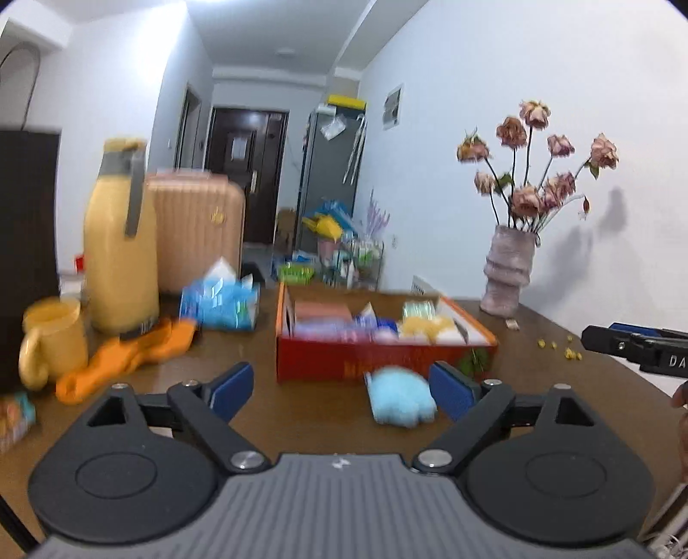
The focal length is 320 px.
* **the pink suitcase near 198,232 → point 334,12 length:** 113.4 inches
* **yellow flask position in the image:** 121,241
